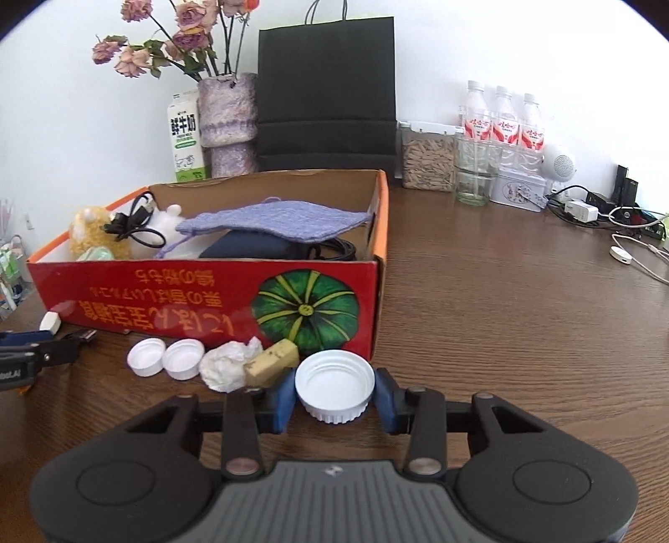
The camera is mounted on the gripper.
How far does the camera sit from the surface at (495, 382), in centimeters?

17 cm.

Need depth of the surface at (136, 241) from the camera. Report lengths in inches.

10 in.

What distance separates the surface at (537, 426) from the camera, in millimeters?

66 mm.

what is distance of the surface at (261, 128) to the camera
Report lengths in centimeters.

51 cm.

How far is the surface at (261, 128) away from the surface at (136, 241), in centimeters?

37 cm.

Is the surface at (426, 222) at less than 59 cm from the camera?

Yes.

